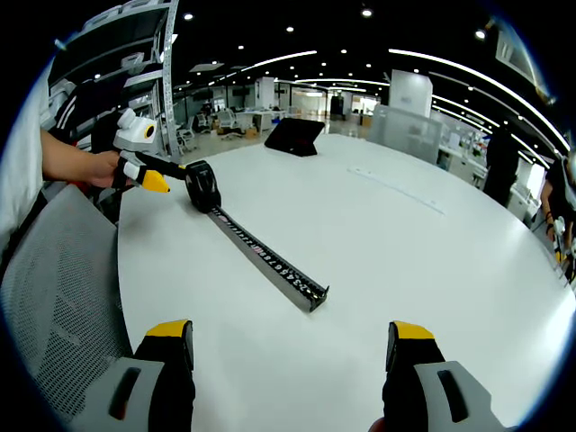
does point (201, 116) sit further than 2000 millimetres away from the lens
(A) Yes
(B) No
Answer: A
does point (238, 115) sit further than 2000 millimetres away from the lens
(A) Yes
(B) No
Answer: A
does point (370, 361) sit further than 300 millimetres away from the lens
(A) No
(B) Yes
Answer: A
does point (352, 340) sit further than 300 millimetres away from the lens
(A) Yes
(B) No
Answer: B
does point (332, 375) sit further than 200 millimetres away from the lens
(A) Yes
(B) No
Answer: B
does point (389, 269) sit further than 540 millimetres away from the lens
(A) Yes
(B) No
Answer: B
